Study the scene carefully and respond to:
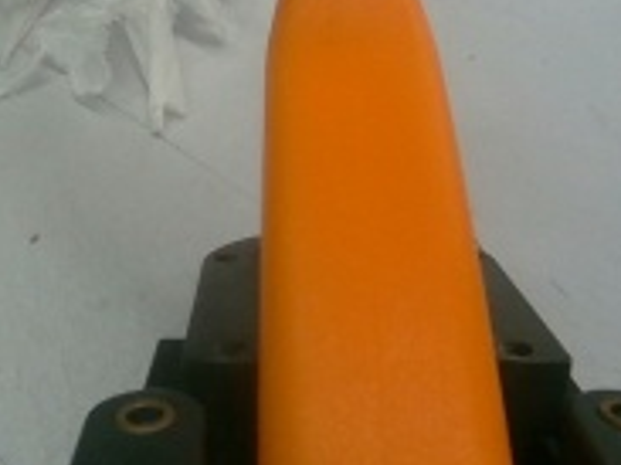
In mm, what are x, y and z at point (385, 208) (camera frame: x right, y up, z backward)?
(8, 3, -86)

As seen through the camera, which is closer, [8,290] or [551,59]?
[8,290]

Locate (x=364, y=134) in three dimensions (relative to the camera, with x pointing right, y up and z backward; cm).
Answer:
(0.7, 1.2, -9.1)

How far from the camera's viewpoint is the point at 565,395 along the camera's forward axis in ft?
0.265

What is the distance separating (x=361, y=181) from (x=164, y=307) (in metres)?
0.110

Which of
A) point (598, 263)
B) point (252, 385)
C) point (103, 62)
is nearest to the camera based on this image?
point (252, 385)

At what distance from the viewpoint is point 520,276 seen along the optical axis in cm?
19.0

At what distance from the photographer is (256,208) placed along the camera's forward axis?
20.3 cm

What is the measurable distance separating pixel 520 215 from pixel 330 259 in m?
0.131

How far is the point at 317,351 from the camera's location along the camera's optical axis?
0.249 ft

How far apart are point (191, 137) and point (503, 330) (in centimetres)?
14.9

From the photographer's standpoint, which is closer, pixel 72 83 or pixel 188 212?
pixel 188 212

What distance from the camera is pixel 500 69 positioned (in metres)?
0.232

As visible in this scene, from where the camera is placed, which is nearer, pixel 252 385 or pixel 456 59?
pixel 252 385

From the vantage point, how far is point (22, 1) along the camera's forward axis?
237 mm

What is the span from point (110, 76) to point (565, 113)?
0.137 m

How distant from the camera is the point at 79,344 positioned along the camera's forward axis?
7.08 inches

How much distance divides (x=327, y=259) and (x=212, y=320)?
18 millimetres

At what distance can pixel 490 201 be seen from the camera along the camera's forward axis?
0.668ft

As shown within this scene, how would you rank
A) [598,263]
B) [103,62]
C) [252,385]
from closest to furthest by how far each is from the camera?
[252,385], [598,263], [103,62]

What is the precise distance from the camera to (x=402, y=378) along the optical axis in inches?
2.92

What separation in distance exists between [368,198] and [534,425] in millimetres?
31

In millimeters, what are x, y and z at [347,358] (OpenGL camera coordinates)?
(4, -13, -76)
